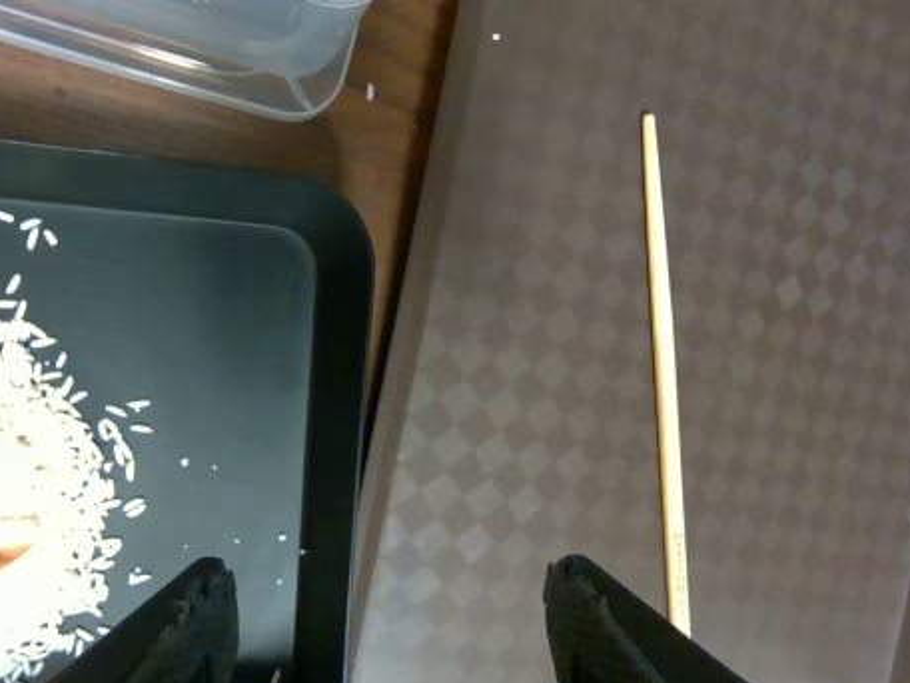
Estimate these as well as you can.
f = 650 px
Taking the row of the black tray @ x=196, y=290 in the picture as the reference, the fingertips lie below it.
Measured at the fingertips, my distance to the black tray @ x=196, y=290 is 14.3 cm.
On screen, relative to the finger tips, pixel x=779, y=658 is lower.
